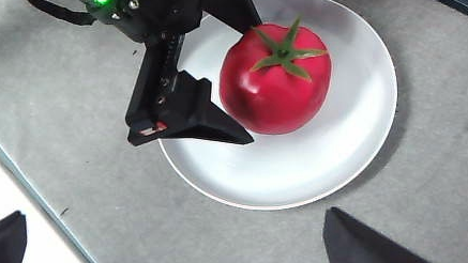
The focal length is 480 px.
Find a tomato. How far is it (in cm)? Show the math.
Pixel: (274, 81)
Edges: (219, 75), (329, 83)
Apparent span = √((329 − 219)² + (83 − 75)²) = 110 px
Actual span ≈ 7.2 cm
Depth = focal length × actual span ÷ apparent span = 480 × 7.2 ÷ 110 = 31.4 cm
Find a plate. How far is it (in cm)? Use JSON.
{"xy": [305, 169], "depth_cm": 35.5}
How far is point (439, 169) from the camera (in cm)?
32.7
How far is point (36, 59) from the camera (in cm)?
49.4
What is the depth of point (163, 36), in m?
0.27
